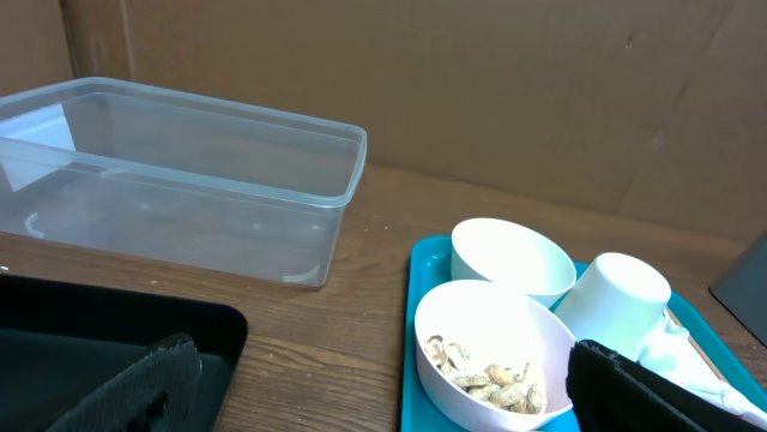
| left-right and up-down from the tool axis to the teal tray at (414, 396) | Right 0.8 in, then down 6.2 in |
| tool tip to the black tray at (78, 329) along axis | 5.0 in |
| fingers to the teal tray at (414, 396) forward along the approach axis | 4.6 in |
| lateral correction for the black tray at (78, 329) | Left |
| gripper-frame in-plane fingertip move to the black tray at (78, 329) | Left 8.1 in, then down 4.3 in |
